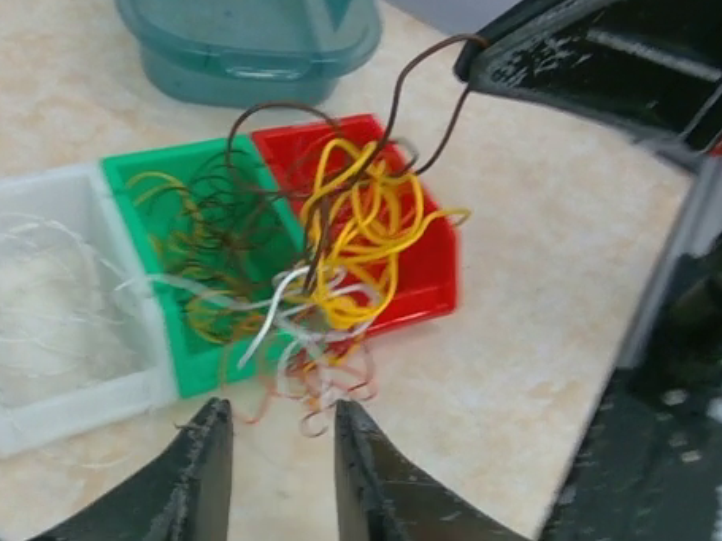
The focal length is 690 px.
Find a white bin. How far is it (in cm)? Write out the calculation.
Pixel: (67, 360)
Edges: (20, 177), (87, 428)
Size in the image = √((87 − 20)² + (428 − 177)²) = 260 px
Actual size ≈ 18.3 cm
Depth = focal length × actual size ÷ size in the image = 690 × 18.3 ÷ 260 = 48.6 cm
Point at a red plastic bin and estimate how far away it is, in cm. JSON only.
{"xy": [292, 145], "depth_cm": 55.7}
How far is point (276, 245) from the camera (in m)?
0.515
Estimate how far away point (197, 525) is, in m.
0.084
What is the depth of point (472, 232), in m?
0.647
